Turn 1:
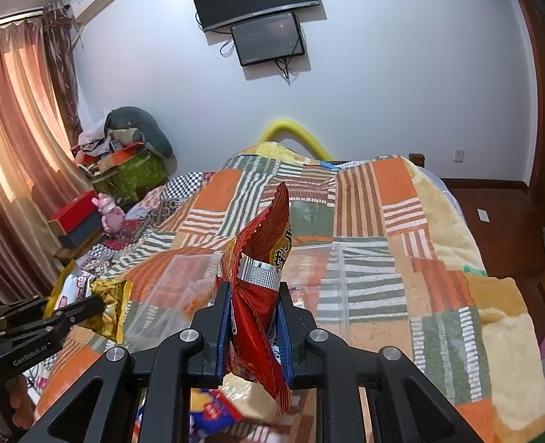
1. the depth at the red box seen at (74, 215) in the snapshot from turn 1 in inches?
Maybe 33.3 inches.
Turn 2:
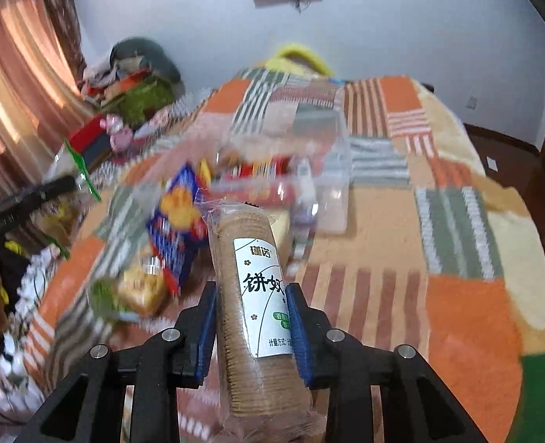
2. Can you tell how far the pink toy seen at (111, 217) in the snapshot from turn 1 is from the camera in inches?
37.6 inches.
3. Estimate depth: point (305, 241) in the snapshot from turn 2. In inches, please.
Depth: 9.8 inches.
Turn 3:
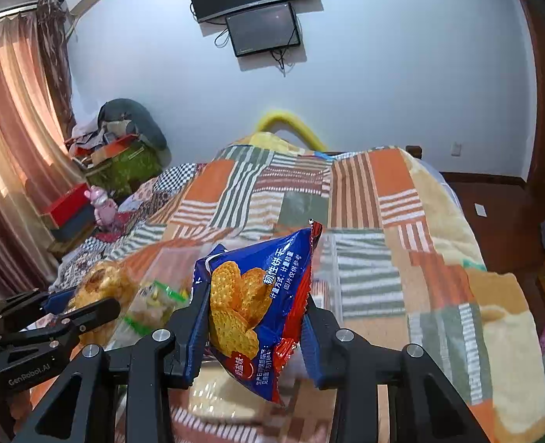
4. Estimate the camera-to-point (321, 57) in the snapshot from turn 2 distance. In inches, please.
Point (321, 57) in the snapshot from turn 2 sits about 49.3 inches away.
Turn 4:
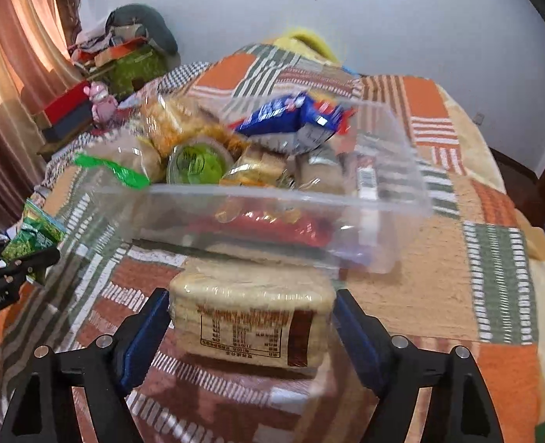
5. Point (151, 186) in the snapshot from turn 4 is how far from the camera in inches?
I'd estimate 5.6 inches.
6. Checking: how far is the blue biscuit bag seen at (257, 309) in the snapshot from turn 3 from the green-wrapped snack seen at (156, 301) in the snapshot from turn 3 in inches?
Roughly 7.9 inches in a straight line.
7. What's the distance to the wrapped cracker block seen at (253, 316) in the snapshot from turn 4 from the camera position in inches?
Somewhere near 3.9 inches.
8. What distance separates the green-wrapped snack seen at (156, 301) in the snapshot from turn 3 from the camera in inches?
Depth: 9.4 inches.
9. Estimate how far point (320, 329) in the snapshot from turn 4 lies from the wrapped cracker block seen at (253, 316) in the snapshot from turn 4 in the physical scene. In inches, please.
About 1.2 inches.
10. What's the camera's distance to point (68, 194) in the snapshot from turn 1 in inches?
Estimated at 51.6 inches.
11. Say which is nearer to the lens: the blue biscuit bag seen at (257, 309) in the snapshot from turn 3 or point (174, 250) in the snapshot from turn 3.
the blue biscuit bag seen at (257, 309) in the snapshot from turn 3
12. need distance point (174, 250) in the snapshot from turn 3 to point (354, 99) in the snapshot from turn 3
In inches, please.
Around 55.4 inches, point to point.
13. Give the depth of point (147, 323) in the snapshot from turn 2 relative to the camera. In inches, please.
Close to 8.1 inches.
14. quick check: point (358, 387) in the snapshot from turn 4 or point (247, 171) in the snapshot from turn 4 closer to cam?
Point (358, 387) in the snapshot from turn 4, I think.
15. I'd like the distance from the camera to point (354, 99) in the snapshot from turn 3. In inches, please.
Approximately 50.9 inches.
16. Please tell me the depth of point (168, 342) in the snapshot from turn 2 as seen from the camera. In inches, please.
2.6 inches.
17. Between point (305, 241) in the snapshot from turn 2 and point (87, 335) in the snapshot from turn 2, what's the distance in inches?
It's about 11.7 inches.
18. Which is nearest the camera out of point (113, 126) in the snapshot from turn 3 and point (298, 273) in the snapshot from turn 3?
Point (298, 273) in the snapshot from turn 3 sits closer.
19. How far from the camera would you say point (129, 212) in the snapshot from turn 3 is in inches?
Close to 38.0 inches.
